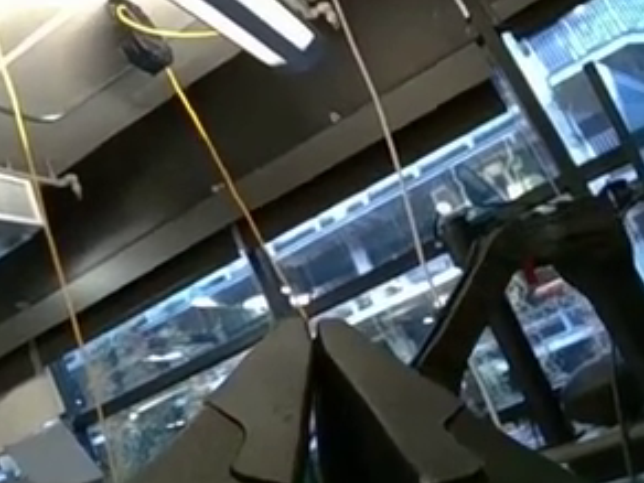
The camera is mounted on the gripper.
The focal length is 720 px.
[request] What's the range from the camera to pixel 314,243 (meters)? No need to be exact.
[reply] 3.29
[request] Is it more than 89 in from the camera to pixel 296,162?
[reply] Yes.
